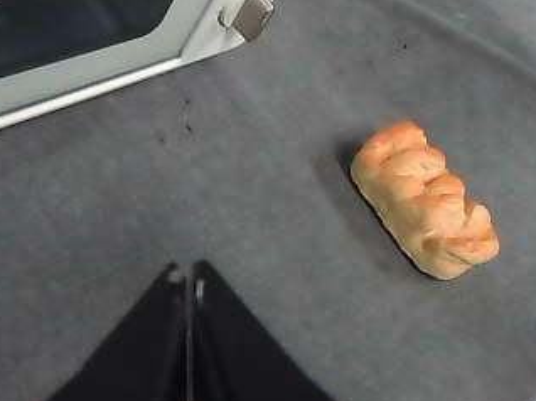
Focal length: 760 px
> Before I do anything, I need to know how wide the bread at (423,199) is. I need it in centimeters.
Around 6.0 cm
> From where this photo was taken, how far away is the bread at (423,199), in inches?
Around 19.2 in
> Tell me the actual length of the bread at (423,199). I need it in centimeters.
Around 10.3 cm
